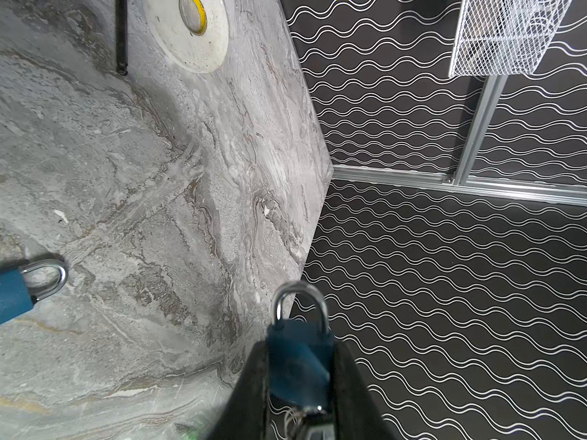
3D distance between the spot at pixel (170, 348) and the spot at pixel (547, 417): 70 cm
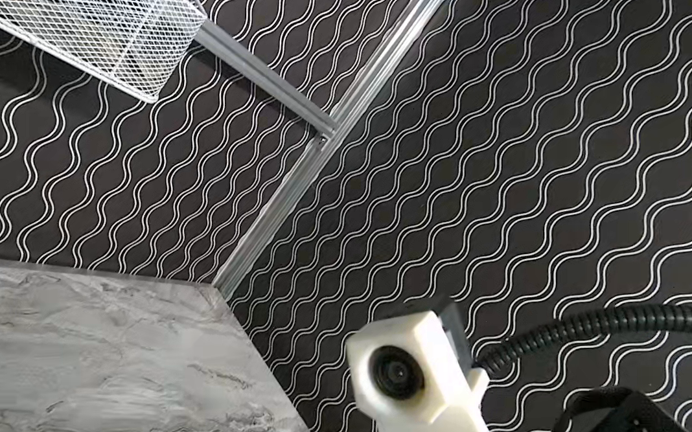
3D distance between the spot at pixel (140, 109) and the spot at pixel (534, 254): 60 cm
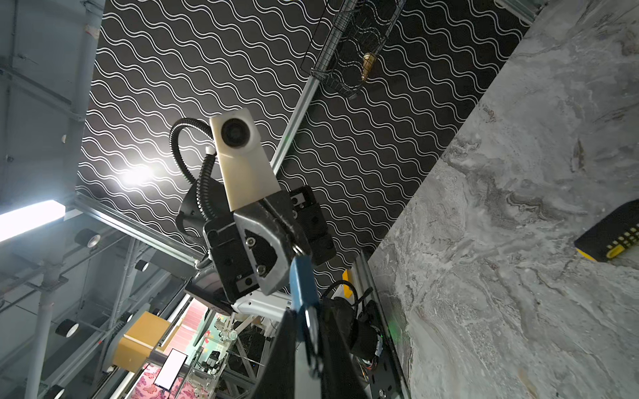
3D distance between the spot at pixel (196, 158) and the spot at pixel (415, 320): 68 cm
